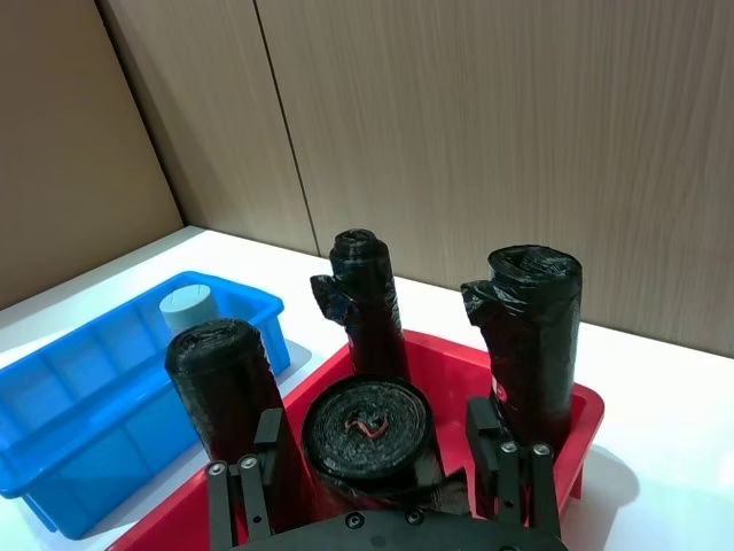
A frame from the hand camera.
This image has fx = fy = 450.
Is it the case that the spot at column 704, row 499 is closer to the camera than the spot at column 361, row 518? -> No
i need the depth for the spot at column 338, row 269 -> About 28.6 cm from the camera.
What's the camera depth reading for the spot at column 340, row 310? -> 29.6 cm from the camera.
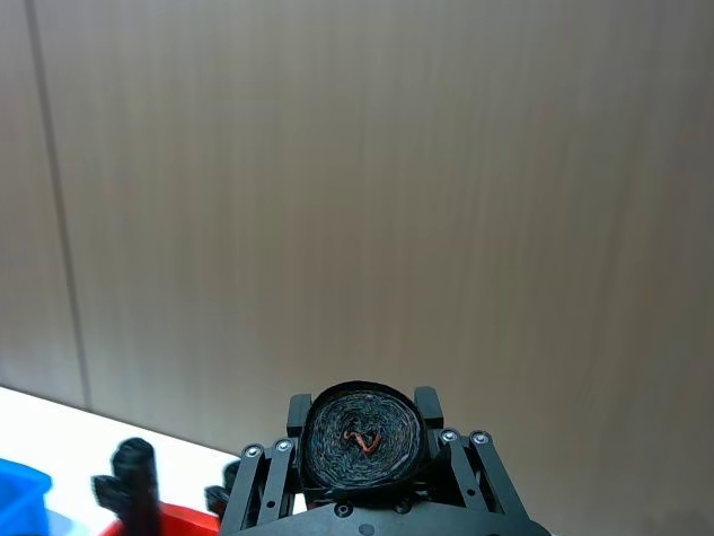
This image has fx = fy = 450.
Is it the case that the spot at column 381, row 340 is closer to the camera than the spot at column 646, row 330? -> No
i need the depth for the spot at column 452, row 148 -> About 42.6 cm from the camera.
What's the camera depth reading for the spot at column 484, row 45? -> 39.4 cm from the camera.
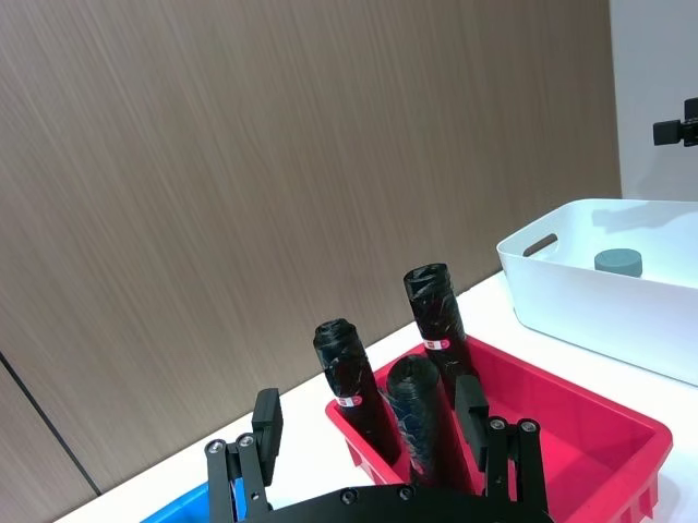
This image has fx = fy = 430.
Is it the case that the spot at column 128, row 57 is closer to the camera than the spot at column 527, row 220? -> Yes
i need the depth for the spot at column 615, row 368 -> About 46.5 cm from the camera.
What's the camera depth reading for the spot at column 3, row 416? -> 46.1 cm from the camera.
